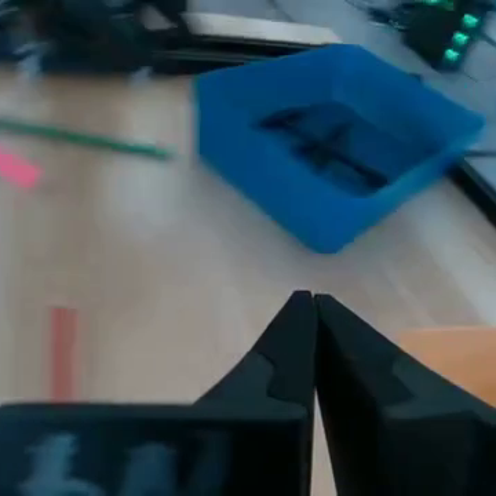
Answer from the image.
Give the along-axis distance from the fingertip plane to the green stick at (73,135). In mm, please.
302 millimeters.
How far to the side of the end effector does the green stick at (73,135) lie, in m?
Left 0.176 meters.
